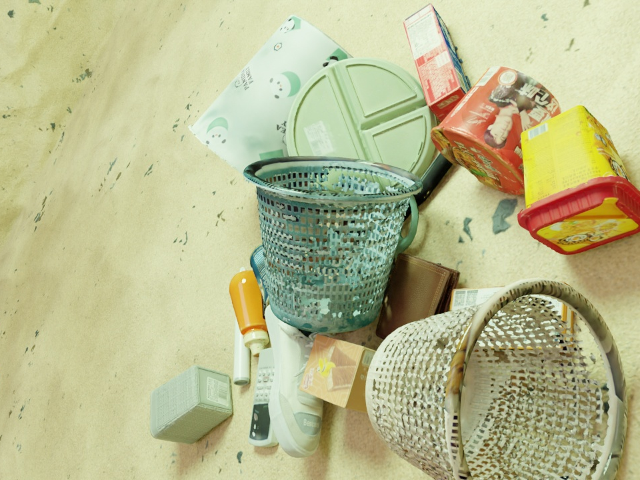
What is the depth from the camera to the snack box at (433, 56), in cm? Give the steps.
Edge pixels: (416, 11), (452, 108)
Physical span across the line of sight ≈ 15.6 cm
Apparent span = √((452 − 416)² + (108 − 11)²) = 103 px
Focal length ≈ 610 px
Distance = focal length × physical span / apparent span = 610 × 15.6 / 103 = 92.4 cm
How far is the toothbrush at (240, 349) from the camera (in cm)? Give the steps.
Edge pixels: (237, 320), (236, 385)
Physical span across the line of sight ≈ 11.3 cm
Apparent span = √((237 − 236)² + (385 − 320)²) = 65 px
Distance = focal length × physical span / apparent span = 610 × 11.3 / 65 = 106.0 cm
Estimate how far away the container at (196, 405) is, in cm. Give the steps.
Edge pixels: (150, 406), (232, 406)
Physical span across the line of sight ≈ 13.9 cm
Apparent span = 232 − 150 = 82 px
Distance = focal length × physical span / apparent span = 610 × 13.9 / 82 = 103.4 cm
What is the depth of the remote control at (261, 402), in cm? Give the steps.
Edge pixels: (263, 349), (268, 447)
Physical span across the line of sight ≈ 15.3 cm
Apparent span = √((268 − 263)² + (447 − 349)²) = 98 px
Distance = focal length × physical span / apparent span = 610 × 15.3 / 98 = 95.2 cm
